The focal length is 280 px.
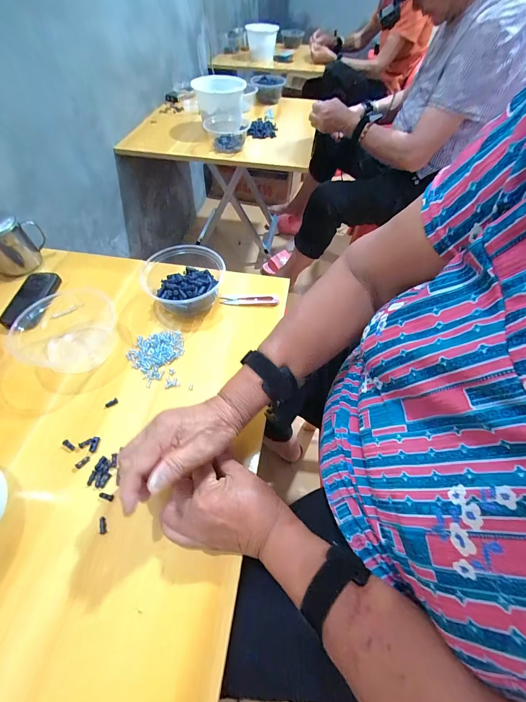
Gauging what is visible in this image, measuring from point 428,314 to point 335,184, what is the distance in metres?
0.854

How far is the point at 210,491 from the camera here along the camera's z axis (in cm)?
28.2

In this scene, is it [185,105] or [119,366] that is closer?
[119,366]

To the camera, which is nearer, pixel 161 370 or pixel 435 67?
pixel 161 370

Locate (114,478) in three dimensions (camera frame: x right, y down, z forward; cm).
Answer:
(-18.0, 15.5, 34.3)

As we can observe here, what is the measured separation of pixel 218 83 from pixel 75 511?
3.609ft

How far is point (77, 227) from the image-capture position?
3.660 ft

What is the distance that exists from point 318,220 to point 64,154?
2.864ft

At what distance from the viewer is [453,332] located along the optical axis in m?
0.181

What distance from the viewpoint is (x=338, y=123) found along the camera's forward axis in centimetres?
85.2

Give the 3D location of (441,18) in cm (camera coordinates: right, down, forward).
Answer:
(46.8, -87.1, 74.3)

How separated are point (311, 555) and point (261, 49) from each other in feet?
6.709

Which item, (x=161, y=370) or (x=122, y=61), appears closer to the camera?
(x=161, y=370)

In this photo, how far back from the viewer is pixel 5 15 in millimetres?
677

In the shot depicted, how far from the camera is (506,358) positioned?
15.0cm

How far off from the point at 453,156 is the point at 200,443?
3.521 ft

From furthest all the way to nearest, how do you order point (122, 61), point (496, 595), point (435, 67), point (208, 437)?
point (122, 61)
point (435, 67)
point (208, 437)
point (496, 595)

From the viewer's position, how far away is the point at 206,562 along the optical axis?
299 mm

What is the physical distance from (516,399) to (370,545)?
200mm

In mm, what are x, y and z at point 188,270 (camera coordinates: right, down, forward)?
(-134, -146, 511)

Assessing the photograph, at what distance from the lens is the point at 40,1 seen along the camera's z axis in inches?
27.13

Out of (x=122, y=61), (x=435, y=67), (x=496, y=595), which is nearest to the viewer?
(x=496, y=595)

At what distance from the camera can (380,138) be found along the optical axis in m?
0.799
